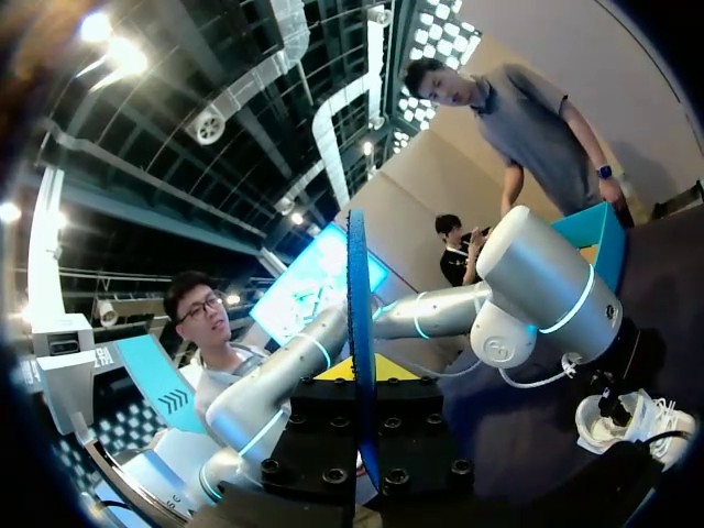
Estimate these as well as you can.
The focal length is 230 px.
The spot at pixel (281, 327) has a depth from the camera of 1.7 m.
The additional distance from the camera to the spot at pixel (210, 106), beyond the spot at pixel (499, 359), is 2.6 m.
Between the spot at pixel (284, 212) and the spot at pixel (210, 106), the distance is 4.3 m.
Along the camera's viewing axis, the spot at pixel (284, 212) is 6.9 m out.
In this image, the depth of the spot at pixel (188, 374) is roughly 1.9 m.
The depth at the spot at pixel (499, 164) is 1.9 m.
